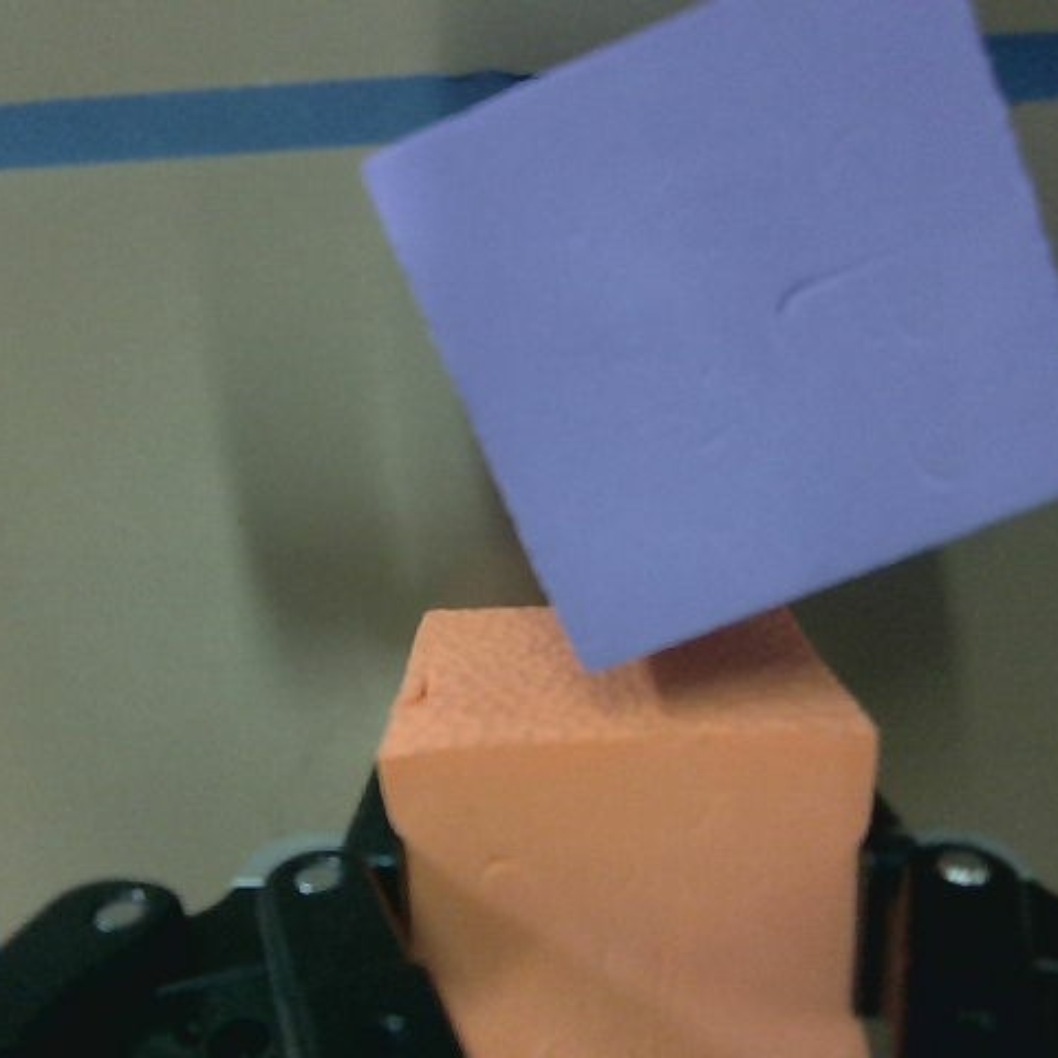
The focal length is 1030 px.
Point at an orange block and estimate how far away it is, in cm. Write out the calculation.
Pixel: (631, 836)
Endpoints: (400, 833), (860, 833)
Size in pixels = 860 − 400 = 460 px
Real size ≈ 5.3 cm
Depth = focal length × real size / size in pixels = 1030 × 5.3 / 460 = 11.9 cm
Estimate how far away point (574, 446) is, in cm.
10.6
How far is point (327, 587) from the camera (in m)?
0.173
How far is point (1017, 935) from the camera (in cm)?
9.7
